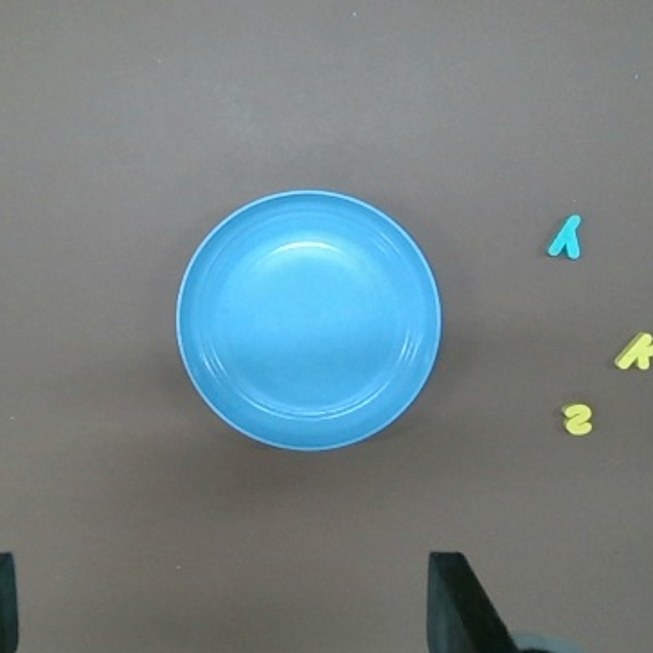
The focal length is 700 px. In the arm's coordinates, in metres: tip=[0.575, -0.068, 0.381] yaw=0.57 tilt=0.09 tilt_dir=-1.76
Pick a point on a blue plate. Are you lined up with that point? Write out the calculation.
Blue plate: pixel (308, 297)
Spot straight below the gripper: (286, 308)
Gap right in the picture ≈ 0.017 m
Gap up in the picture ≈ 0.008 m
Picture right, in the arm's axes = (cos(yaw), sin(yaw)) = (cos(0.57), sin(0.57)) = (0.842, 0.540)
Picture up, in the arm's axes = (-sin(yaw), cos(yaw)) = (-0.540, 0.842)
Move = gap right * picture right + gap up * picture up = 0.017 * (0.842, 0.540) + 0.008 * (-0.540, 0.842) = (0.010, 0.016) m
Goal = tip + move = (0.575, -0.068) + (0.010, 0.016) = (0.585, -0.052) m
Length of the move = sqrt(0.010^2 + 0.016^2) = 0.019 m
Lined up (within 0.02 m)? 0.019 < 0.02, so yes
